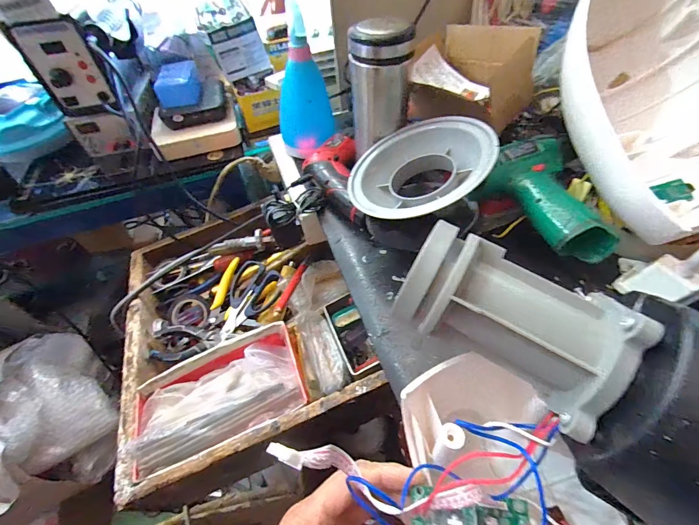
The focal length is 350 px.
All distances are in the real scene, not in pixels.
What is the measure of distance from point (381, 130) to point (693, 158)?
1.096 feet

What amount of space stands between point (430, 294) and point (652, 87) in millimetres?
417

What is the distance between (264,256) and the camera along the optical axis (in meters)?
0.595

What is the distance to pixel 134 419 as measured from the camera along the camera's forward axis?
44.4 centimetres

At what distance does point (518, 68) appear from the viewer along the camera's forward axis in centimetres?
38.7

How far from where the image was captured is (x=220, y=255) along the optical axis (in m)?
0.610

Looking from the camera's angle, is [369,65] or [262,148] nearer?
[369,65]

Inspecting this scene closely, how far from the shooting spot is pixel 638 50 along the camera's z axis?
378 millimetres

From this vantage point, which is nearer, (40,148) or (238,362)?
(238,362)

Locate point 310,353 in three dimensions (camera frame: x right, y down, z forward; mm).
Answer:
(-51, 116, 464)

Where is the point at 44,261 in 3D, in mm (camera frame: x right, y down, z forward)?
(-600, -5, 691)

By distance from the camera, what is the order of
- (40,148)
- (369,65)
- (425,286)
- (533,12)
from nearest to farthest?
(425,286) < (369,65) < (533,12) < (40,148)

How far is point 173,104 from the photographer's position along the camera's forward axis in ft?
1.812

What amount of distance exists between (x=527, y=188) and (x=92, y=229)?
82.5 cm

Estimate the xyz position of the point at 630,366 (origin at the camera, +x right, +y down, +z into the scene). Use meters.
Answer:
(0.130, 0.047, 0.166)

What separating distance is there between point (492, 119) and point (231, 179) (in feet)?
1.490

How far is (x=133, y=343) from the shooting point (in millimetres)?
509

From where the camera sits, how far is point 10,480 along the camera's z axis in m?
0.555

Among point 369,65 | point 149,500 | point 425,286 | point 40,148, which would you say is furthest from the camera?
point 40,148

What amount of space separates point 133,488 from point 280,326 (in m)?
0.231

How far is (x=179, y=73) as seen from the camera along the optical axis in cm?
56.8

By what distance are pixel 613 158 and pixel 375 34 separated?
25.6 cm
